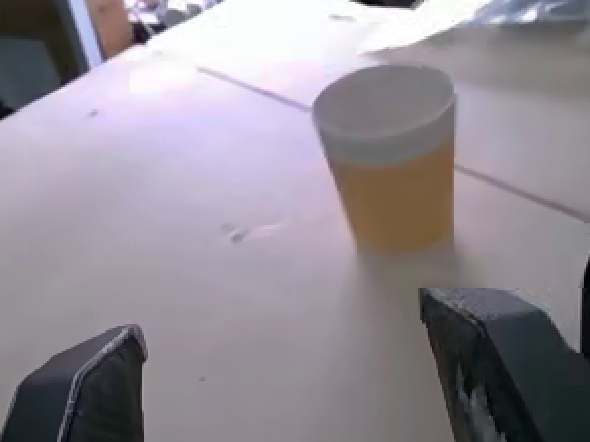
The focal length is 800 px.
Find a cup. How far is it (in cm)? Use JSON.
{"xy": [386, 116], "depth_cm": 40.8}
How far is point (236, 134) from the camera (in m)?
0.581
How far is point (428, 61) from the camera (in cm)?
56.4
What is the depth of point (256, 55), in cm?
68.6
